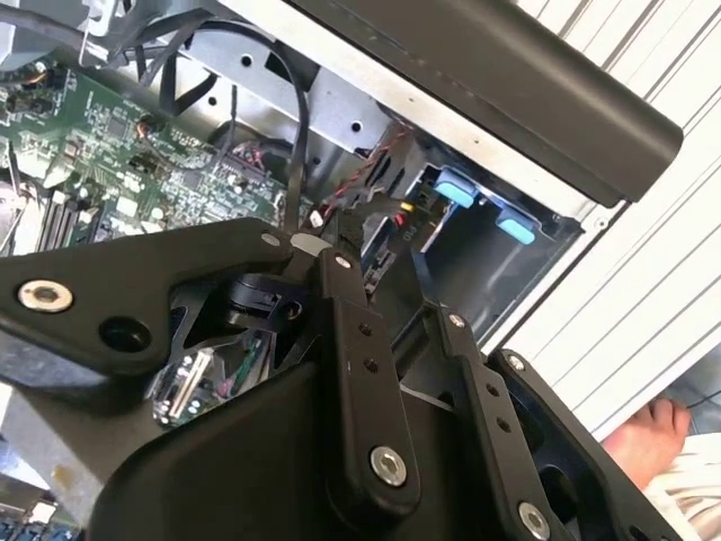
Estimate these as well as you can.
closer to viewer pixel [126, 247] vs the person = Pixel [126, 247]
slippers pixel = Not in view
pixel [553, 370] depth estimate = 16.7 in
